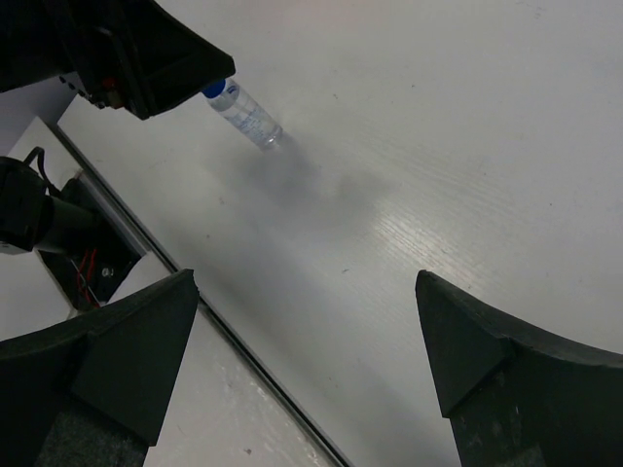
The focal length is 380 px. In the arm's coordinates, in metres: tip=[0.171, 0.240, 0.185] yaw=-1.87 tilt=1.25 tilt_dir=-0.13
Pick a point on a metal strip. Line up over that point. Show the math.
Metal strip: at (284, 398)
Where the gripper would land: (411, 322)
Offset right in the image: about -0.110 m
Offset up in the image: about -0.058 m
Image right, in the arm's axes = (cos(yaw), sin(yaw)) = (cos(-1.87), sin(-1.87)) = (-0.295, -0.956)
Image up, in the arm's axes = (-sin(yaw), cos(yaw)) = (0.956, -0.295)
Move = offset right * image right + offset up * image up = -0.110 * (-0.295, -0.956) + (-0.058) * (0.956, -0.295) = (-0.023, 0.122) m
Goal = tip + move = (0.171, 0.240) + (-0.023, 0.122) = (0.148, 0.362) m
Distance to move = sqrt((-0.023)^2 + 0.122^2) = 0.124 m
Lined up to begin with (within 0.02 m)? 0.124 >= 0.02, so no
